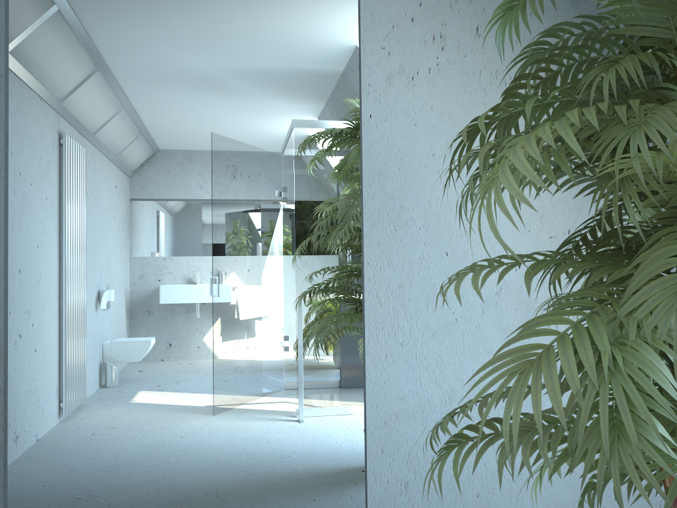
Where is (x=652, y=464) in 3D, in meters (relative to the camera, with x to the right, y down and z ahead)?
(0.40, 0.27, 0.74)

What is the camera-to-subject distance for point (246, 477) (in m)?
1.87

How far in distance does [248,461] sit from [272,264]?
0.63 m

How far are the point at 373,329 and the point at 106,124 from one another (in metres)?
1.07

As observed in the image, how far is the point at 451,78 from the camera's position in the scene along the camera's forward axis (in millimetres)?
2013

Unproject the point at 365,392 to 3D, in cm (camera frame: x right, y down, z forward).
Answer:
(9, 46, 193)

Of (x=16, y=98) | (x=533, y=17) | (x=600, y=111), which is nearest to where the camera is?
(x=600, y=111)

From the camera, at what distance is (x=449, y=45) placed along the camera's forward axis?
202 cm

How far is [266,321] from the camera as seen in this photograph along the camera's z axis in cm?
189

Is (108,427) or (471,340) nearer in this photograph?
(108,427)

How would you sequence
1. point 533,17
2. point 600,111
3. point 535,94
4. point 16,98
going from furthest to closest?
point 533,17, point 16,98, point 535,94, point 600,111

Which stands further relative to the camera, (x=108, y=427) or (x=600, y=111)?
(x=108, y=427)

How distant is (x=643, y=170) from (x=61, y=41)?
5.59 feet

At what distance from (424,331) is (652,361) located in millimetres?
1280

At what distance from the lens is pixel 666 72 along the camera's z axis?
40.7 inches

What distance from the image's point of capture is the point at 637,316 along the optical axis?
75cm

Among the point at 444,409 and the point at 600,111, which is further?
the point at 444,409

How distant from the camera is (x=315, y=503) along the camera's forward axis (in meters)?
1.90

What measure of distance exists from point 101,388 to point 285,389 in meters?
0.56

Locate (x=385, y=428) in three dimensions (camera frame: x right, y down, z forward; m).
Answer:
(0.15, 0.58, 1.93)

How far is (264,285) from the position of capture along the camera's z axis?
1.90 m

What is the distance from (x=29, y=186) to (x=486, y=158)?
55.2 inches

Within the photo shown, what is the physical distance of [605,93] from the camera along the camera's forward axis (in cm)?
89
